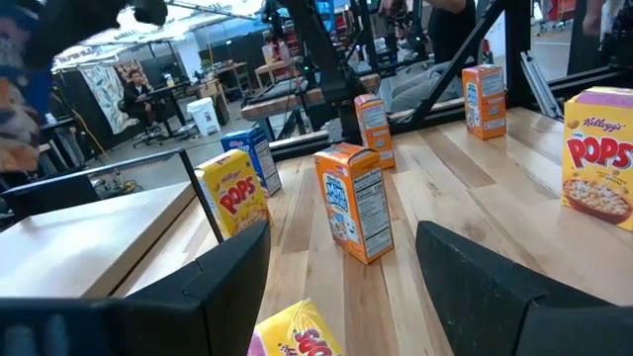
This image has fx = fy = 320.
Query: To reach the yellow cereal box near 598,110, does the orange box near 348,163 need to go left or right, judging by the image?
Result: Right.
Query: Which vertical direction in the image takes the gripper toward the yellow cereal box near 598,110, down or up?
Result: Up.
Query: would the gripper's fingertips end up short of the orange box near 348,163 after going 50 cm forward?
Result: No.
Query: Would the fingertips undershoot the yellow cereal box near 598,110 if the gripper advanced 16 cm?
Result: Yes.
